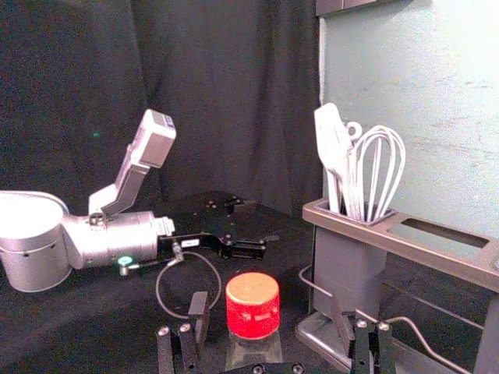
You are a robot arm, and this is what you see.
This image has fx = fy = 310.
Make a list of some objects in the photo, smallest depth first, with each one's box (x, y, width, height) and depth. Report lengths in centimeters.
- clear bottle with red cap: [225, 273, 58, 98], 15.5 cm
- gray utensil rack: [297, 199, 202, 175], 28.8 cm

